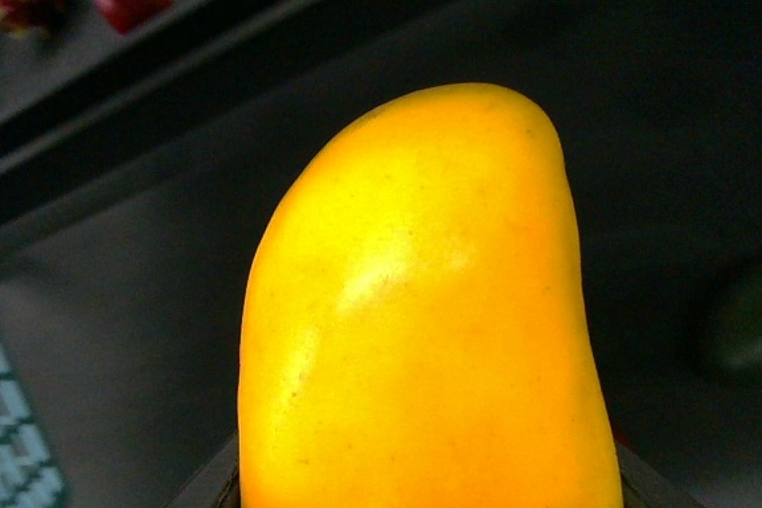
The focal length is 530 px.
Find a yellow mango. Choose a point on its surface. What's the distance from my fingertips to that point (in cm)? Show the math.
Where the fingertips would meet: pixel (404, 431), depth ≈ 10.0 cm
Yellow mango: pixel (429, 475), depth ≈ 6.8 cm
Forward = object depth - fingertip depth = 6.8 - 10.0 = -3.2 cm
Right of the fingertips ≈ 0.1 cm
Down from the fingertips ≈ -0.2 cm
Distance = √(forward² + right² + down²) = √((-3.2)² + 0.1² + (-0.2)²) = 3.2 cm
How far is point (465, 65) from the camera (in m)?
0.49
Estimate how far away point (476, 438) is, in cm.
6.8
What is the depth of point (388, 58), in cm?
53.6
